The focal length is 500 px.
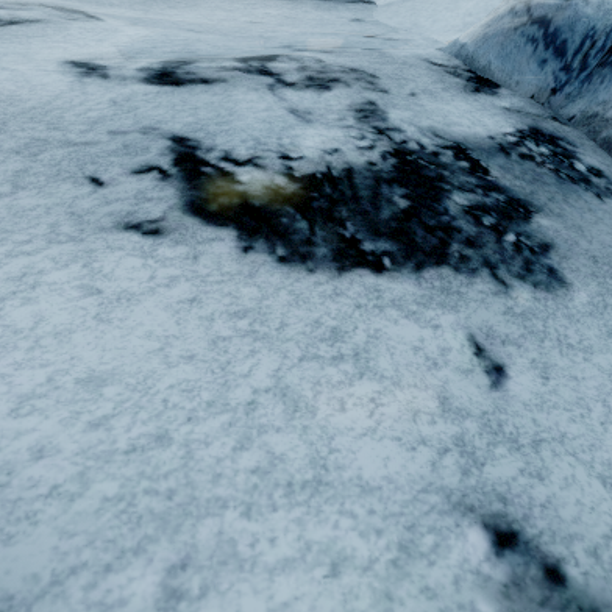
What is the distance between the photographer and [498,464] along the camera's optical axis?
89 centimetres

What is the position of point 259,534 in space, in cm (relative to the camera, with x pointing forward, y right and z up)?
(71, -6, -32)

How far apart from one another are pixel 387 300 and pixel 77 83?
175 cm

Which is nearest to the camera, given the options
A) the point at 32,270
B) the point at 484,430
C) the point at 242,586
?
the point at 242,586

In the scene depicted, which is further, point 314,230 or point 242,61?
point 242,61

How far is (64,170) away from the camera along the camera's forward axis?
4.76 ft

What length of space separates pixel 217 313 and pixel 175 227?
31 cm

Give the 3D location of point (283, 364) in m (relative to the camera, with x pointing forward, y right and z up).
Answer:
(0.98, -0.04, -0.11)

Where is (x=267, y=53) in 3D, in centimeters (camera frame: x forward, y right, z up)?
(276, -22, 143)

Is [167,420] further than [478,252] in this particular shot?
No

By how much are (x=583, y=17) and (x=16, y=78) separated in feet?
9.91

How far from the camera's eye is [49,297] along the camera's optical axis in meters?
1.01

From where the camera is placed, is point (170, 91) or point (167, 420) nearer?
point (167, 420)

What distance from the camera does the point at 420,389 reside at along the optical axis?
100cm

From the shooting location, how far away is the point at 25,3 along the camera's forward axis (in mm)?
3661

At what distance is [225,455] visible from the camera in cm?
80

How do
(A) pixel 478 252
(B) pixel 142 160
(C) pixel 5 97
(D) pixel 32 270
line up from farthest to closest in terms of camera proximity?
(C) pixel 5 97, (B) pixel 142 160, (A) pixel 478 252, (D) pixel 32 270

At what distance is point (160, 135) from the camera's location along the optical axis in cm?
168

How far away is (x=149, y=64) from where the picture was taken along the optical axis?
2.34 m

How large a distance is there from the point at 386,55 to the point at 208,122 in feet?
6.02

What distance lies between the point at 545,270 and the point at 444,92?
1568 millimetres

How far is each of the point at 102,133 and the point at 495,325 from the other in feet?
4.58

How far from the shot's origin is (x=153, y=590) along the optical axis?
64cm
